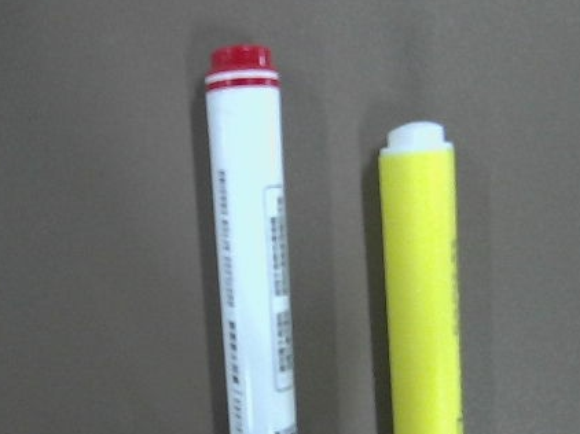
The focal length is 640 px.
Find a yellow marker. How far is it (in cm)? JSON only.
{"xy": [417, 170], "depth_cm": 13.1}
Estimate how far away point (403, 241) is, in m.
0.14
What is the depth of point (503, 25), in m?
0.14
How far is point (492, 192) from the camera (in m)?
0.14
